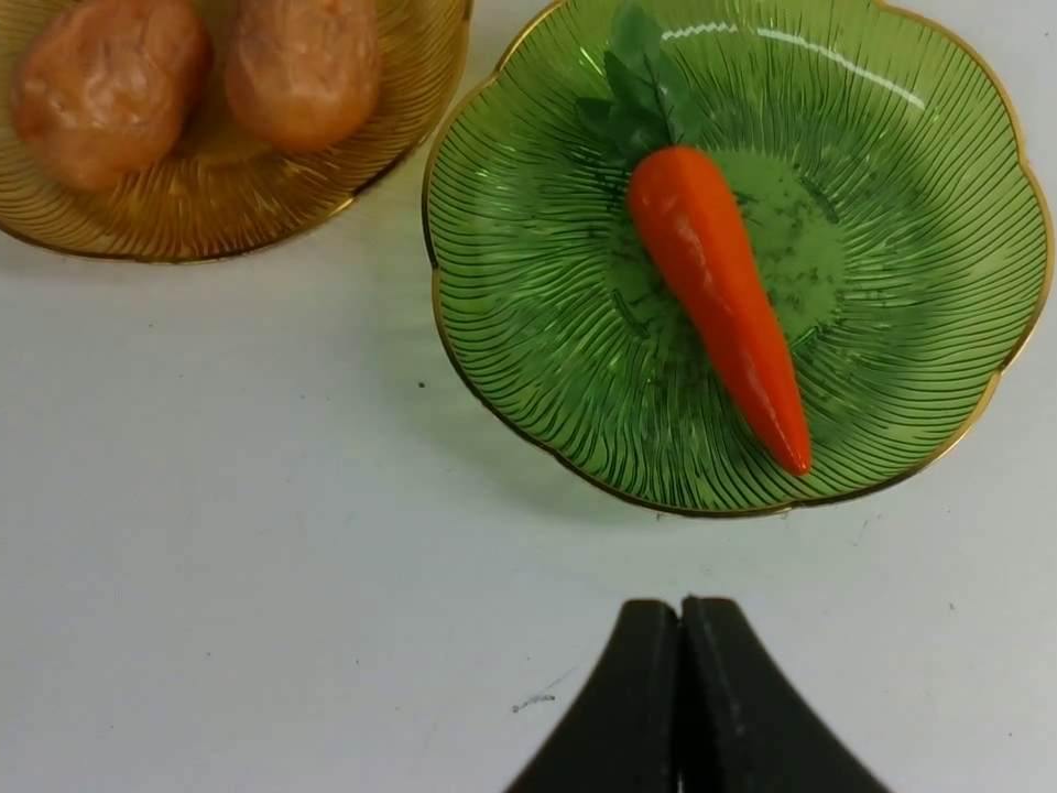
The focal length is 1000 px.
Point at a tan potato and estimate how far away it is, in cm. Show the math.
Position in the image: (303, 42)
Edge pixels: (224, 76), (380, 76)
Apparent size = 380 - 224 = 156 px
Physical size: about 5.8 cm
Distance from the camera = focal length * physical size / apparent size = 1000 * 5.8 / 156 = 37.2 cm
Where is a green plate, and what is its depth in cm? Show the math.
Position in the image: (861, 136)
Edge pixels: (432, 257), (1052, 257)
Apparent size = 1052 - 432 = 620 px
Physical size: about 23.9 cm
Distance from the camera = focal length * physical size / apparent size = 1000 * 23.9 / 620 = 38.5 cm
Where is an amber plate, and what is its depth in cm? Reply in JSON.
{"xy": [230, 196], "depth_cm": 40.5}
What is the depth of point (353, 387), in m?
0.406
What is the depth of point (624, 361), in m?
0.396
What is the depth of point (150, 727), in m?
0.373
